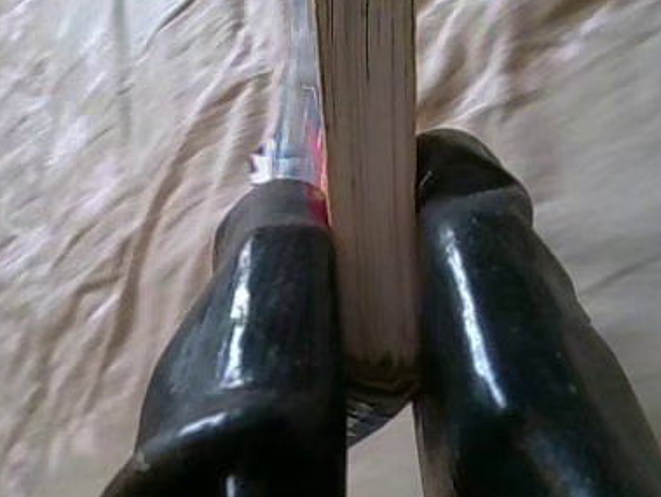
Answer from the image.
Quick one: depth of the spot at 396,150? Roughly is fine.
roughly 3 in
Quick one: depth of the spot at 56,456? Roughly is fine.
roughly 21 in
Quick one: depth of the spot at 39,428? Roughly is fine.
roughly 22 in
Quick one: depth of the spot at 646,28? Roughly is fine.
roughly 11 in
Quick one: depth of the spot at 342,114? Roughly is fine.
roughly 3 in
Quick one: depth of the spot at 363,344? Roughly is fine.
roughly 3 in
